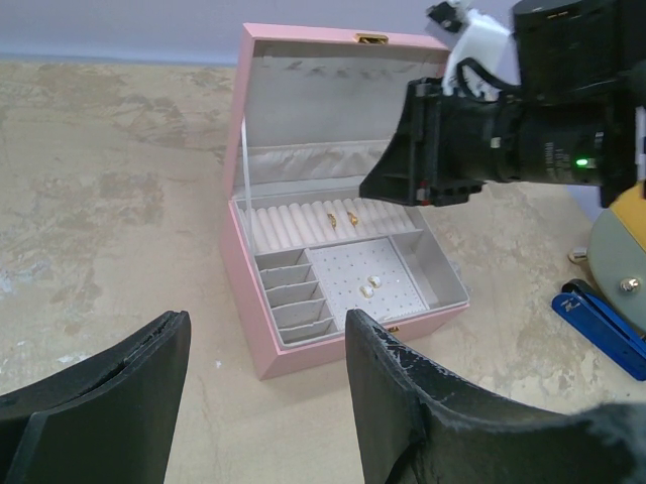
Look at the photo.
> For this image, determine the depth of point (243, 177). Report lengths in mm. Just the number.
438
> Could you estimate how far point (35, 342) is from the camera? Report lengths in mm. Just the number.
380
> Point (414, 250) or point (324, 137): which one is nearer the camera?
point (324, 137)
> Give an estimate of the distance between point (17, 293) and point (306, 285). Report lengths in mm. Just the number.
282
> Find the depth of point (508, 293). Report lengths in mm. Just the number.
625
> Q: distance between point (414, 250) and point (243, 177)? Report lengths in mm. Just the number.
231
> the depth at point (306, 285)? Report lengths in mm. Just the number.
426
